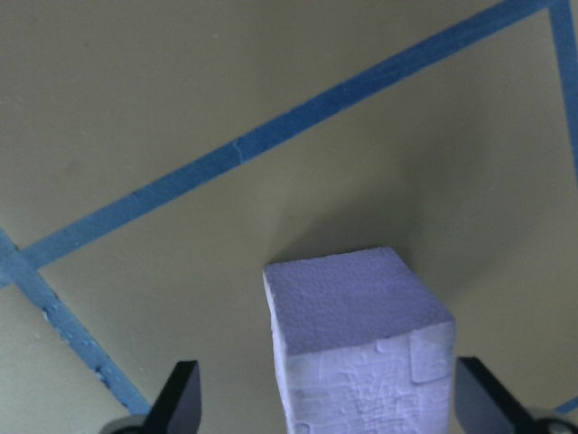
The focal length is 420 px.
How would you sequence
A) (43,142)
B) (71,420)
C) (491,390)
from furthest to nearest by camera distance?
(71,420) → (43,142) → (491,390)

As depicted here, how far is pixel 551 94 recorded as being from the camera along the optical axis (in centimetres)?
18.3

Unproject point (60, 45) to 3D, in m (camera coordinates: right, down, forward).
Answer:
(-0.080, -0.058, 0.142)

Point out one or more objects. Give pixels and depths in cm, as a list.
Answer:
- light purple block (359, 349): 13.4 cm
- brown bench (135, 80): 15.0 cm

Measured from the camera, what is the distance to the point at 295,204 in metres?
0.18

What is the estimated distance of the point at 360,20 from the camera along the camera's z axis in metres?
0.16

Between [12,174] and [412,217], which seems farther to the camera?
[412,217]

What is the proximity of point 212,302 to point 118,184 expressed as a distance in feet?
0.21

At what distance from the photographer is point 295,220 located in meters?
0.18

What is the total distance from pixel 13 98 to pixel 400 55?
143 mm

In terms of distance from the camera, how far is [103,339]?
18.3 cm

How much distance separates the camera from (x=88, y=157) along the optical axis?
0.512 ft

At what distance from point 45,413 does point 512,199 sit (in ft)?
0.79

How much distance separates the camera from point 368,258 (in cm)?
18.4

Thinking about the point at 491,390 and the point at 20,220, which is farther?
the point at 20,220

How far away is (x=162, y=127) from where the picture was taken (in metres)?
0.16

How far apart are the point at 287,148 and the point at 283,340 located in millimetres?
75

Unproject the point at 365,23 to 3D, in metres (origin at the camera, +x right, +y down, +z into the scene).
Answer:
(0.027, -0.072, 0.158)
